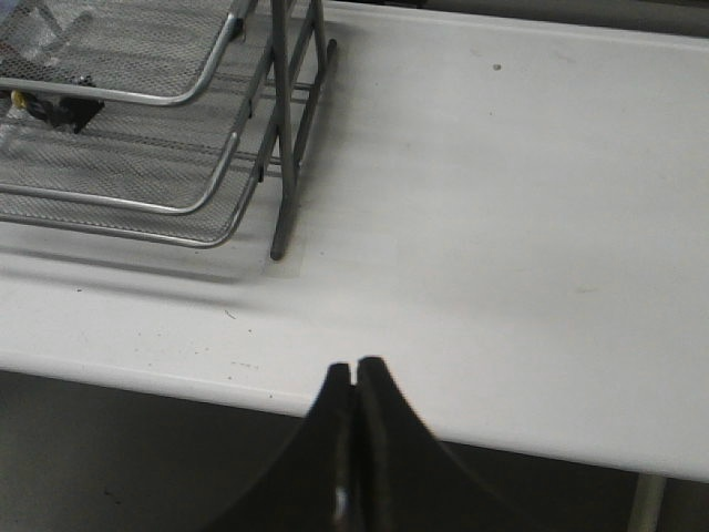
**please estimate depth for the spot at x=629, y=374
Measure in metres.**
0.387 m.

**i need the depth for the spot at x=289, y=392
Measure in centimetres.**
37.7 cm.

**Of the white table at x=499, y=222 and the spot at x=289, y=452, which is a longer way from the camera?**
The white table at x=499, y=222.

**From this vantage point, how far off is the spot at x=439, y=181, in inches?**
19.2 in.

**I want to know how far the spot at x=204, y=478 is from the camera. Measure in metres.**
1.029 m.

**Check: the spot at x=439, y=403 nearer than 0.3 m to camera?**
Nope.

